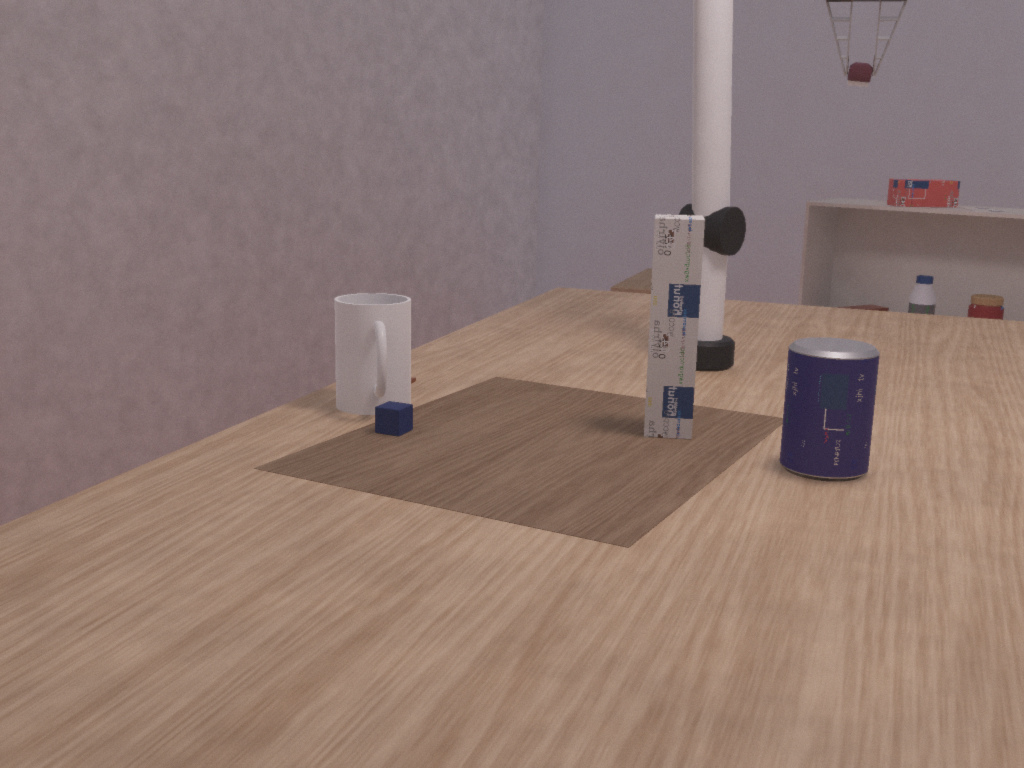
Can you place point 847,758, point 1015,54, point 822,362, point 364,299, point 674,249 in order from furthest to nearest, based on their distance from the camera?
point 1015,54 > point 364,299 > point 674,249 > point 822,362 > point 847,758

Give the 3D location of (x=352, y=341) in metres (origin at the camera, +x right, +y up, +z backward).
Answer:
(-0.156, 0.042, -1.105)

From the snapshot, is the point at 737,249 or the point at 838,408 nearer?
the point at 838,408

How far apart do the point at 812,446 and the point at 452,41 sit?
3.803 m

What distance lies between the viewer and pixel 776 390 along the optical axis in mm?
1261

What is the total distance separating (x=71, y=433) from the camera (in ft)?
10.838

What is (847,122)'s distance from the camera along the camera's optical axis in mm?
4229

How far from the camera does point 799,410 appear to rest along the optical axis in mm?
940

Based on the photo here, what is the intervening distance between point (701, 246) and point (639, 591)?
0.404m

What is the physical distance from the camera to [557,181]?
197.42 inches

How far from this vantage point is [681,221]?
3.317 feet

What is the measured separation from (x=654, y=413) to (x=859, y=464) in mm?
197

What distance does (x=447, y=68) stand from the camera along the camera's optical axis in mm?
4440

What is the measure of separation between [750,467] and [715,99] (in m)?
0.497

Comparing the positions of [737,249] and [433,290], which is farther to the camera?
[433,290]

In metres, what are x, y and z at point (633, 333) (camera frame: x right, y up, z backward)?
(0.170, 0.071, -1.581)

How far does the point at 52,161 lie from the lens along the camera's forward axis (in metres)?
3.125
